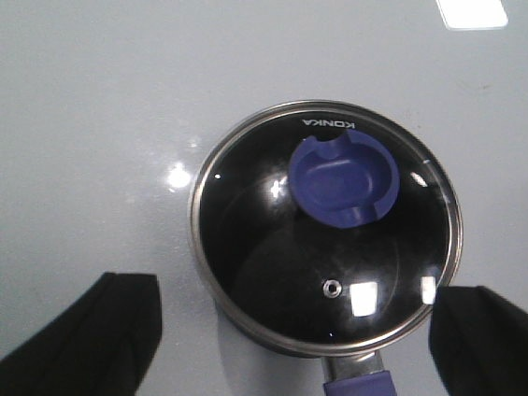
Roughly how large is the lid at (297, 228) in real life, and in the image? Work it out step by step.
Real size ≈ 17.3 cm
Endpoints: (192, 228), (461, 228)
Size in the image = 461 - 192 = 269 px
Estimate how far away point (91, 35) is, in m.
0.448
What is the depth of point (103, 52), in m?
0.441
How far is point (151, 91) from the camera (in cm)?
42.7
